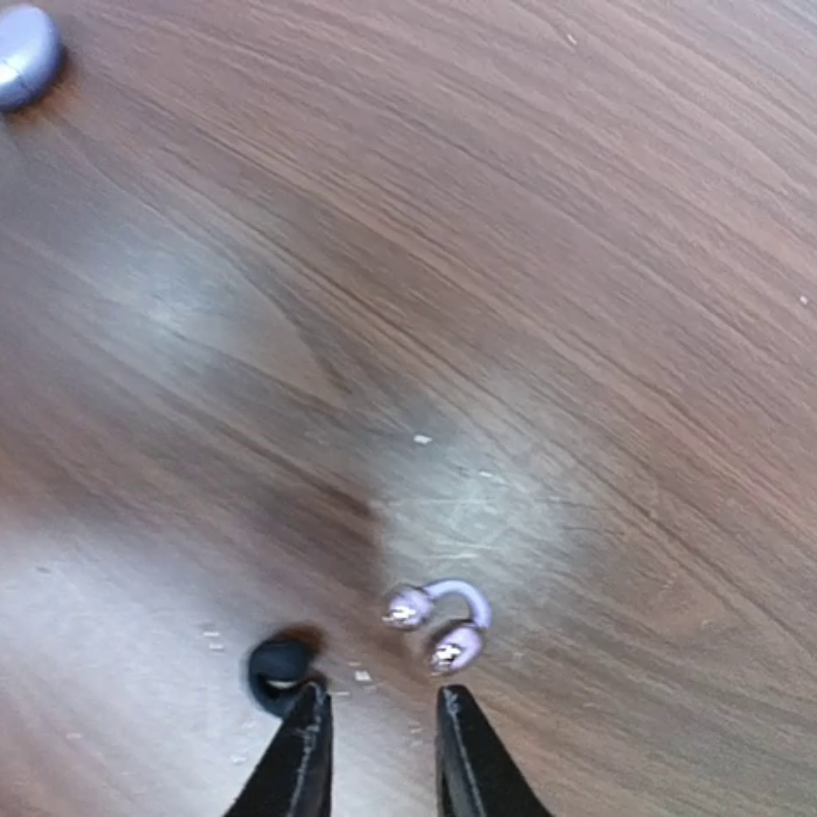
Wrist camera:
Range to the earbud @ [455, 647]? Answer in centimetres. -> 16.2 centimeters
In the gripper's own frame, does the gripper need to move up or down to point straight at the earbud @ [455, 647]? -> down
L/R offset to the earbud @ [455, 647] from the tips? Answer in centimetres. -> right 2.2 centimeters
